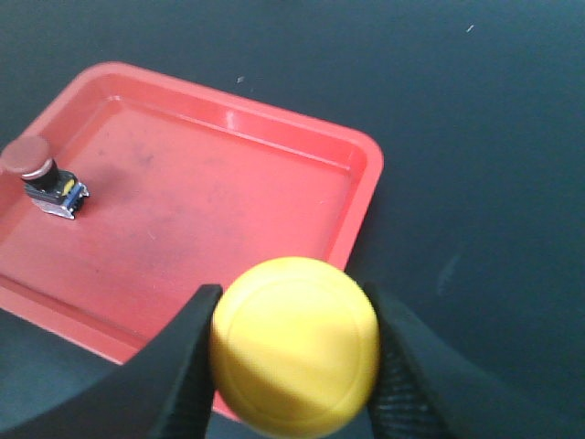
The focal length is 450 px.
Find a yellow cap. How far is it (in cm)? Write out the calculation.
Position in the image: (295, 338)
Edge pixels: (210, 347), (378, 347)
Size in the image = 378 − 210 = 168 px
Real size ≈ 3.6 cm
Depth = focal length × real size ÷ size in the image = 450 × 3.6 ÷ 168 = 9.6 cm
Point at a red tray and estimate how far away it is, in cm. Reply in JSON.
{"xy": [212, 183], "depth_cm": 43.6}
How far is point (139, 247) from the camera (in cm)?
40.0
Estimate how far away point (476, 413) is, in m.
0.066
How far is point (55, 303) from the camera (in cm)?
37.2
